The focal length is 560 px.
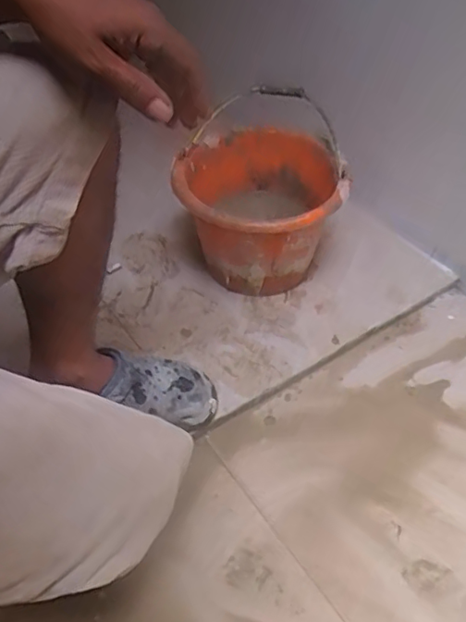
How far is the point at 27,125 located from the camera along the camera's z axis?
423 mm

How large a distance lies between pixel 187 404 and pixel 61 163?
373 millimetres

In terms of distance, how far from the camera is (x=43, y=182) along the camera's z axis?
17.81 inches

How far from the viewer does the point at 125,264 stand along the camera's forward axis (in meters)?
0.960

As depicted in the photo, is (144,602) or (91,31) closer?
(91,31)

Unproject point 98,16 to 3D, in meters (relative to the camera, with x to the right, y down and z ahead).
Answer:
(-0.090, -0.196, 0.370)

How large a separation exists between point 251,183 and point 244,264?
19.1 cm

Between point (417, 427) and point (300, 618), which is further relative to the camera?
point (417, 427)

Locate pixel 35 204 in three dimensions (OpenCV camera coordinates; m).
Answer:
(-0.162, -0.088, 0.461)

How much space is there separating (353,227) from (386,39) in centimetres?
31.9

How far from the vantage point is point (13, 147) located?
16.93 inches

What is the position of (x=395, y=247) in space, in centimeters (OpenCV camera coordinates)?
(29.6, -11.5, 101.1)

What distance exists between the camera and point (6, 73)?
0.407 m

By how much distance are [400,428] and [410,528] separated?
140 millimetres

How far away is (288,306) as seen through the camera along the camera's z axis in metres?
0.897

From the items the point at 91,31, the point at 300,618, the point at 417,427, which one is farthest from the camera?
the point at 417,427

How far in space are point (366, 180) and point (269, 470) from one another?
58.1 centimetres

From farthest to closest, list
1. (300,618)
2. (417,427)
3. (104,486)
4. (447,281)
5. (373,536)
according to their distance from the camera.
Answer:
(447,281)
(417,427)
(373,536)
(300,618)
(104,486)

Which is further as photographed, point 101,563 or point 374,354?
point 374,354

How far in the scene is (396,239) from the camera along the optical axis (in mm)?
1021

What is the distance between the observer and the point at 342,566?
651 mm

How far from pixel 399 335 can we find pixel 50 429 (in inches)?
23.88

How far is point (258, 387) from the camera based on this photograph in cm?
79.5
